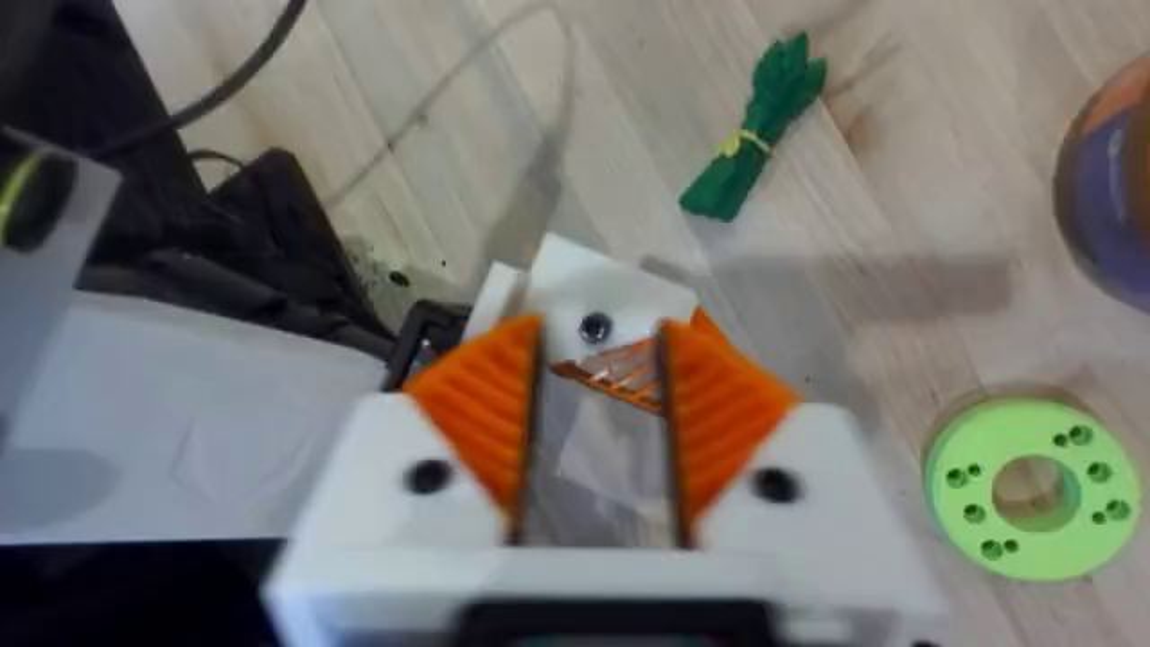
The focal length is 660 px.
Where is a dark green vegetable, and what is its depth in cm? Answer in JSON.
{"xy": [751, 126], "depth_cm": 33.5}
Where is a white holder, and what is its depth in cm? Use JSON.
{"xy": [584, 288], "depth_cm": 20.8}
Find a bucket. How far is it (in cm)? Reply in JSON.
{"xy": [1123, 180], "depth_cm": 24.9}
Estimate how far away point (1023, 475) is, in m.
0.331
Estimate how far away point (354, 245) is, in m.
0.417
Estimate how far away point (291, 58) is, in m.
0.420
